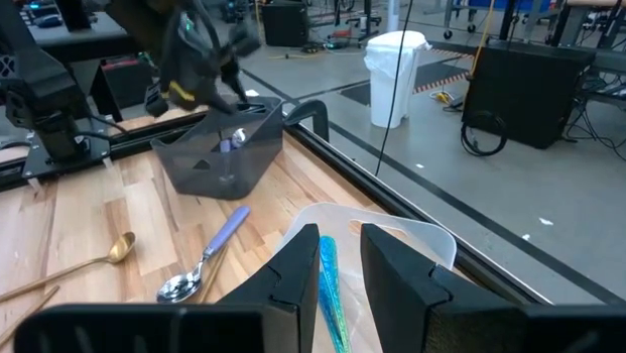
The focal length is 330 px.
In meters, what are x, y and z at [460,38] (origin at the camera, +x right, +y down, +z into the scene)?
(1.848, -1.728, 4.083)

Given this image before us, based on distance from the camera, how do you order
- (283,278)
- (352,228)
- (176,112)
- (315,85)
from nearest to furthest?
(283,278)
(352,228)
(176,112)
(315,85)

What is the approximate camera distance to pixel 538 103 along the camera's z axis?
1.917 meters

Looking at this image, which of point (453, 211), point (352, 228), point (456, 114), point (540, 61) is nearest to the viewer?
point (352, 228)

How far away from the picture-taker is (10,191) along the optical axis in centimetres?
51.7

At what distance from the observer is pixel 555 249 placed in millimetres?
1370

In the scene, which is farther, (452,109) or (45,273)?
(452,109)

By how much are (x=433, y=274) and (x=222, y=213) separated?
404 millimetres

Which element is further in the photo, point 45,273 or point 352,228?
point 45,273

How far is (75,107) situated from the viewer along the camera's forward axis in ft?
1.746

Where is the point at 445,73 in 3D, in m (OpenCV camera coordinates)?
(1.337, -1.046, 3.297)

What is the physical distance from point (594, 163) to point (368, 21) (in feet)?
11.366

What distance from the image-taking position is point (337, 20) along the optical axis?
467.7 centimetres

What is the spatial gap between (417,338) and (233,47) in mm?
406

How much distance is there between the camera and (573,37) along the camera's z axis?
212.4cm

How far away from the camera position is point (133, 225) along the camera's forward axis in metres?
0.433

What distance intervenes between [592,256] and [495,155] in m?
0.808

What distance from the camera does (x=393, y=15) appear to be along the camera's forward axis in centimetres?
440.6

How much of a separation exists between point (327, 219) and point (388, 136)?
2.081 metres

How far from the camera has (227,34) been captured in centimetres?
39.8

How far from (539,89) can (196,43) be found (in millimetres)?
2136

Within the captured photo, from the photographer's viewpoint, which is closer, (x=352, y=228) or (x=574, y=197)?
(x=352, y=228)

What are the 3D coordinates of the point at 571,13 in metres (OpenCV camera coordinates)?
(1.684, -1.062, 2.114)
